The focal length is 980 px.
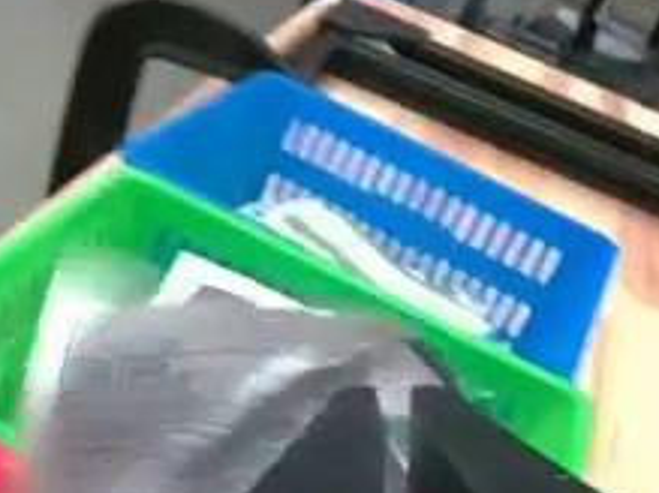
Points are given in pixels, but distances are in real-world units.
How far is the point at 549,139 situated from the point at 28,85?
1.929 metres

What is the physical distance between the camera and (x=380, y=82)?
0.558 metres

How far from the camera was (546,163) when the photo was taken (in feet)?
1.817

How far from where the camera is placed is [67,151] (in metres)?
0.483

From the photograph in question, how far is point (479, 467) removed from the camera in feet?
0.271

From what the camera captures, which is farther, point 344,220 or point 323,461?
point 344,220

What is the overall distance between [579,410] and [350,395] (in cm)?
17.4

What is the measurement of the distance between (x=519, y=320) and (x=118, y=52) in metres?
0.225

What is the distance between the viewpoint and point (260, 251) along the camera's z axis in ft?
0.931

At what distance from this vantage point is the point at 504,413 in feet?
0.899

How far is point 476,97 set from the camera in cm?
56.4

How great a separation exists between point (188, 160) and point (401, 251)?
0.097 m

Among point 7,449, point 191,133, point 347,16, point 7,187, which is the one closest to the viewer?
point 7,449

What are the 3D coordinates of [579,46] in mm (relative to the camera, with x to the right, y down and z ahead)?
(760, -608, 2997)

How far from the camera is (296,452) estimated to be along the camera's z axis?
0.283 feet

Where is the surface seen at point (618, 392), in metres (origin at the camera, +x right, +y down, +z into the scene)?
(0.115, 0.058, 0.388)

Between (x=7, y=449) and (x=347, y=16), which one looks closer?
(x=7, y=449)
